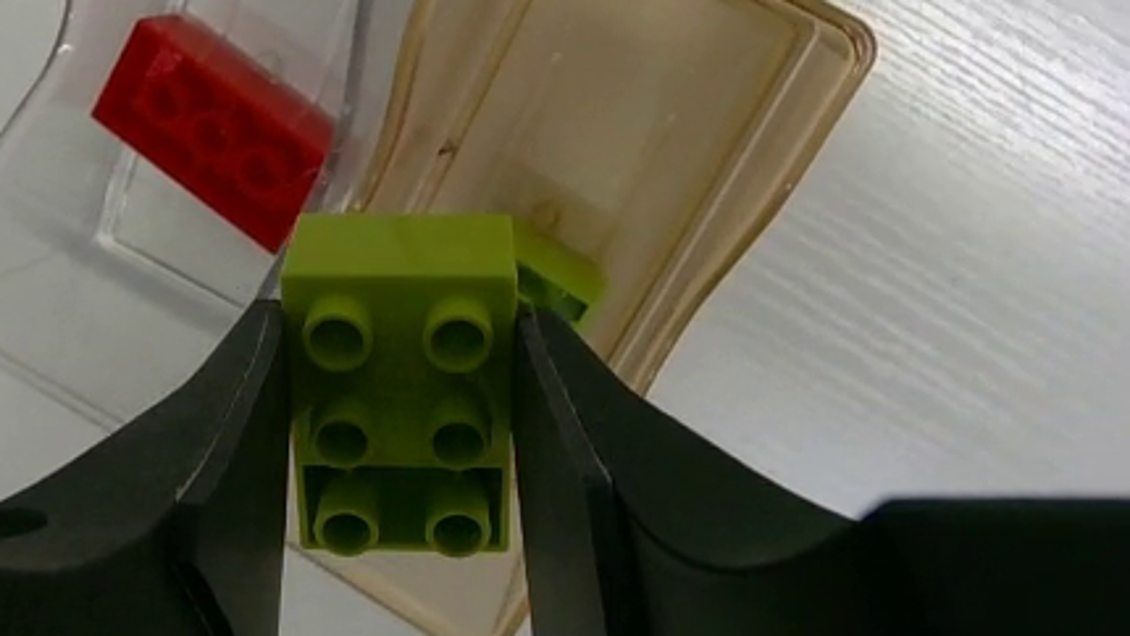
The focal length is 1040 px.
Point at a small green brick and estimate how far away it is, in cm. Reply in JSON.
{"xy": [395, 300], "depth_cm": 13.7}
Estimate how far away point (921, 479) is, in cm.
25.5
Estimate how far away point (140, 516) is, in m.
0.07
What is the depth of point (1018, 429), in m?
0.24
